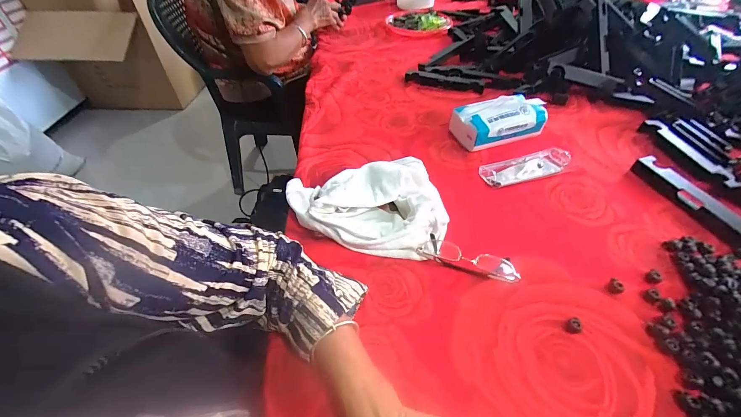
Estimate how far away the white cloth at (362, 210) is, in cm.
47.7
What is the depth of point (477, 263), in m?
0.417
